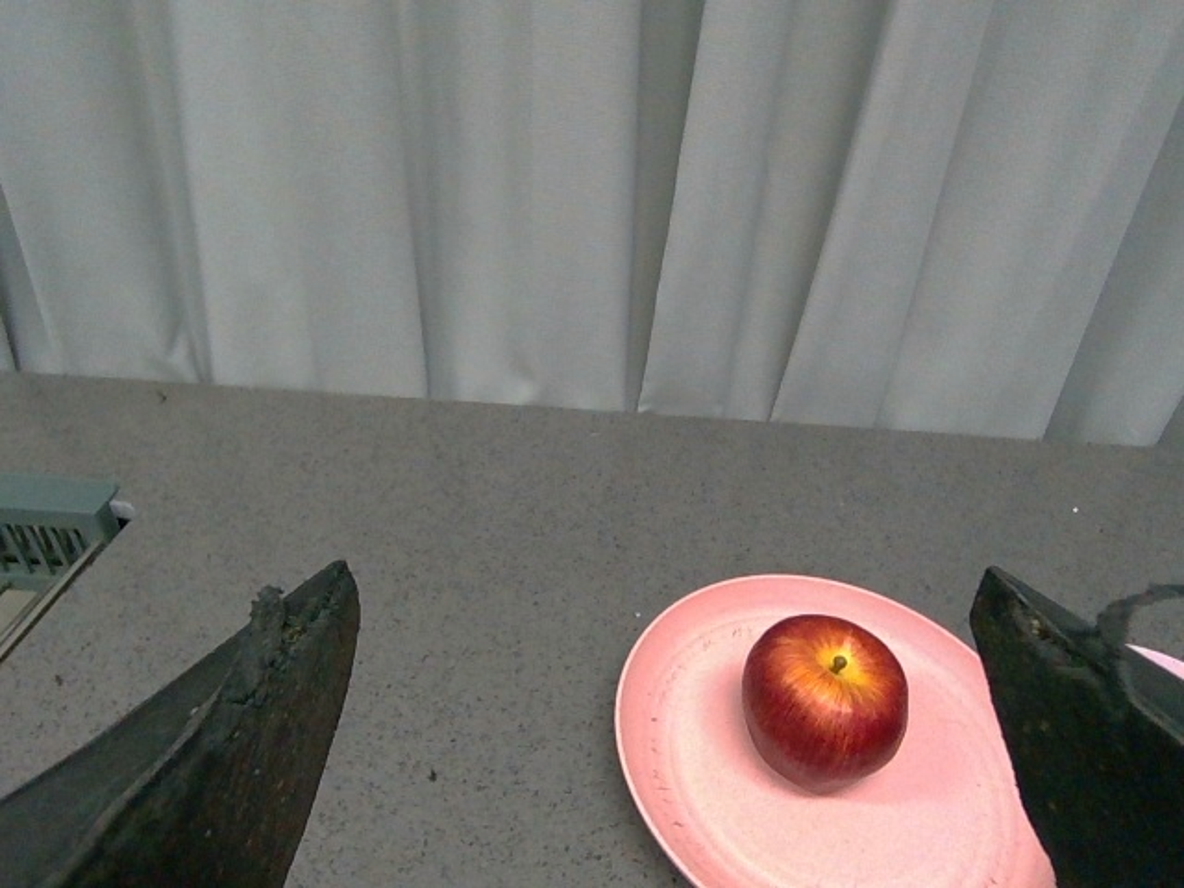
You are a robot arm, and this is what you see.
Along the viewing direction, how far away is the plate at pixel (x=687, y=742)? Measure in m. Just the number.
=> 0.394
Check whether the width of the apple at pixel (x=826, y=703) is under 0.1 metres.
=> yes
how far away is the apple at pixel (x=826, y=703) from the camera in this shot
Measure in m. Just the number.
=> 0.342
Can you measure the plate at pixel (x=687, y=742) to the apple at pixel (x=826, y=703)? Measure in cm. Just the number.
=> 8.6
